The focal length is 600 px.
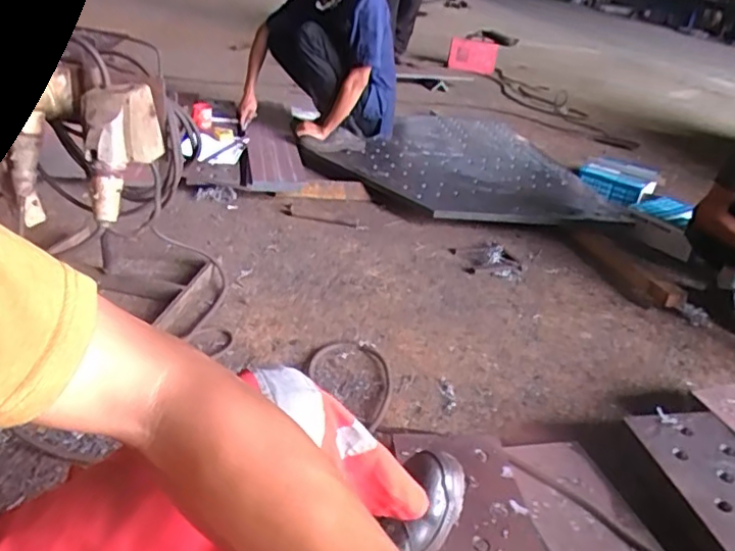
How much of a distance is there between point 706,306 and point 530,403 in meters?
0.81

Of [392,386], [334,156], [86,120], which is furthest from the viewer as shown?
[334,156]

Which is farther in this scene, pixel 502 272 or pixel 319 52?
pixel 319 52

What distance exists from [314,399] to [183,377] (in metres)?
0.16

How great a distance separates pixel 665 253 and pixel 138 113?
5.619 feet

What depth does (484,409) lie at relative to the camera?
4.181 ft

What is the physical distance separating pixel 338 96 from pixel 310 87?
0.14m

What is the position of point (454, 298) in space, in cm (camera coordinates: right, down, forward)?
(23.8, 6.3, 164.7)

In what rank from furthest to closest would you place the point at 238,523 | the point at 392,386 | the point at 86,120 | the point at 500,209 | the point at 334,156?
the point at 334,156
the point at 500,209
the point at 392,386
the point at 86,120
the point at 238,523

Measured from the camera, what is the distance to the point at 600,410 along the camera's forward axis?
4.263 ft

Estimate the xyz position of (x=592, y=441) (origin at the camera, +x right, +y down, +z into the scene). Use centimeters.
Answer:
(44.2, 32.6, 118.6)

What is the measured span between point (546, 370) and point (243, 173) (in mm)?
1239

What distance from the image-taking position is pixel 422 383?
1.32m

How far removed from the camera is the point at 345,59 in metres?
2.23

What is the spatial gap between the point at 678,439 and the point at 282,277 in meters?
1.03

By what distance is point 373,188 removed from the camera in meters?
2.20

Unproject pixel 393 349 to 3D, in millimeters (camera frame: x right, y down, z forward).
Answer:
(61, 174, 1420)

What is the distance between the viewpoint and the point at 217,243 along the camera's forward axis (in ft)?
5.88

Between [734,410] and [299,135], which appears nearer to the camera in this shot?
[734,410]

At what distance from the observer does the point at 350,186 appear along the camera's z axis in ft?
7.45

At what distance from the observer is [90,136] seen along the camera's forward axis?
1158mm

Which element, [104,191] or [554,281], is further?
[554,281]

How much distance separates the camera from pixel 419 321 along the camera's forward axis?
1543 millimetres
